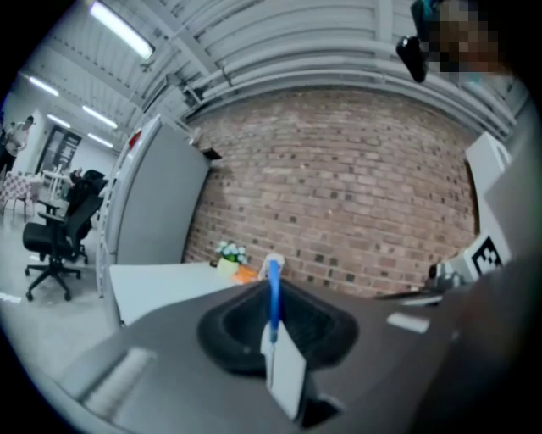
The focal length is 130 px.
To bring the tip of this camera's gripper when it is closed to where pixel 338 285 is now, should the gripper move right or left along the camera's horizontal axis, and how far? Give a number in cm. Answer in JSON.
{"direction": "right", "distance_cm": 32.2}

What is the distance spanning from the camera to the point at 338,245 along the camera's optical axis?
1.943 ft

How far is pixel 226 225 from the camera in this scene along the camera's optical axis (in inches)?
33.32

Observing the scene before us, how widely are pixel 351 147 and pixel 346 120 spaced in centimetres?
26.3

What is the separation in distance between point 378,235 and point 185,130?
2013 mm

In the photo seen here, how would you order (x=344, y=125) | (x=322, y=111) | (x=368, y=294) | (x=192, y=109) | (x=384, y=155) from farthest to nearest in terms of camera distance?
(x=192, y=109)
(x=322, y=111)
(x=344, y=125)
(x=384, y=155)
(x=368, y=294)

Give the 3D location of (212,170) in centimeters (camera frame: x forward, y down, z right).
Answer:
(103.0, -41.4, -53.0)

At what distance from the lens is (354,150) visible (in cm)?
65.0

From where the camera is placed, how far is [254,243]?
748 millimetres

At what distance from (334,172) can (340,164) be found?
0.07 m

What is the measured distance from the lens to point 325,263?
0.60 m

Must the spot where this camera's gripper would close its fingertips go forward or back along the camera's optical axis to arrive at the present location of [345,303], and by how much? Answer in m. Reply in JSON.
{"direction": "back", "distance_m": 0.057}

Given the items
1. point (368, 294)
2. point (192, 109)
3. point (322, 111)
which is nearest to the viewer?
point (368, 294)

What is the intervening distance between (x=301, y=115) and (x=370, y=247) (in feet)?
3.38

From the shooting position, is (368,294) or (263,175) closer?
(368,294)

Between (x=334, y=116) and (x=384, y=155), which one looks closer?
(x=384, y=155)

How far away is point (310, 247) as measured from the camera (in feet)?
2.09

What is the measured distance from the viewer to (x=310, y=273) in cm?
61.0

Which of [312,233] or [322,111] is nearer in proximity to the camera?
[312,233]

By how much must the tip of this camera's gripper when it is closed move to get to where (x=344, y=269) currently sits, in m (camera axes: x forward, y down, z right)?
(0.448, 0.207, 0.349)

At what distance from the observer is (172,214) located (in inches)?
29.33

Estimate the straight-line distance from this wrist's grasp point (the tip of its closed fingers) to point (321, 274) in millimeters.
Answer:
586

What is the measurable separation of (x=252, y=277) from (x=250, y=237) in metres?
0.25

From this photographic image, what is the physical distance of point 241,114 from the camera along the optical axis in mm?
1096

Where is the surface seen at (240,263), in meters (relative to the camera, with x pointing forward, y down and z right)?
(0.696, 0.262, -0.183)

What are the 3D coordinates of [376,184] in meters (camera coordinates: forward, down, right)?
(0.576, -0.183, 0.573)

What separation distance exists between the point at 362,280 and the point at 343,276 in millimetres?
104
